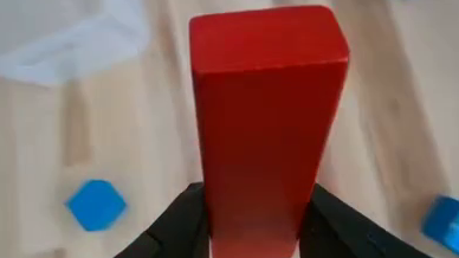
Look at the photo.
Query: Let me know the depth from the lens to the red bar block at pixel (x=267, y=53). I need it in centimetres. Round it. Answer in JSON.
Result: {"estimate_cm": 6}
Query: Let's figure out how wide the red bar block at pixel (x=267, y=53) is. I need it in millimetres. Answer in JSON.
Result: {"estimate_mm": 24}
